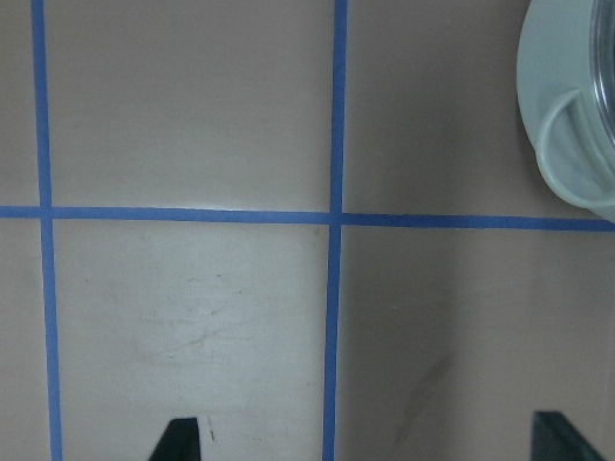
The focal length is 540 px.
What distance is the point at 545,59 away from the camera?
1.117ft

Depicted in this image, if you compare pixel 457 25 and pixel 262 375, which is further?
pixel 262 375

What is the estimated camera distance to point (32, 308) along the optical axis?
0.465 metres

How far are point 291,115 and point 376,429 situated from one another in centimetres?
27.8

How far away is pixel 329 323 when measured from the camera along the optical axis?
1.501 feet

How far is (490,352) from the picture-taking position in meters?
0.456

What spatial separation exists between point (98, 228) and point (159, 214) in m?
0.052

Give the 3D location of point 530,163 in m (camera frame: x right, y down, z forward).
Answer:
(0.179, -0.054, 0.433)

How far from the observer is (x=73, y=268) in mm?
459

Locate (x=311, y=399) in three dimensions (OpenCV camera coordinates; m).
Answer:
(0.003, 0.146, 0.467)

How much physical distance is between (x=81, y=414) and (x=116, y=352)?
0.217 ft

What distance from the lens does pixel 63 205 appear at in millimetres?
451

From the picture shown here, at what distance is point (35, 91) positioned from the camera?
439mm

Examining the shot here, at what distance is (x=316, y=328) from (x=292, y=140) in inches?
6.20

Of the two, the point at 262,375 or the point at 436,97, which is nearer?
the point at 436,97

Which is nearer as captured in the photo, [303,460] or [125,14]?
[125,14]

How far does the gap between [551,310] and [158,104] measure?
36.3cm

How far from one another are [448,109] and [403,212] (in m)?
0.089

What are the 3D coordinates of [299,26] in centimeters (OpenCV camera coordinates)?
(-0.6, -16.0, 42.5)

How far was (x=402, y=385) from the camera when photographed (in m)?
0.463

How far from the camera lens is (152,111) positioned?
0.438 metres
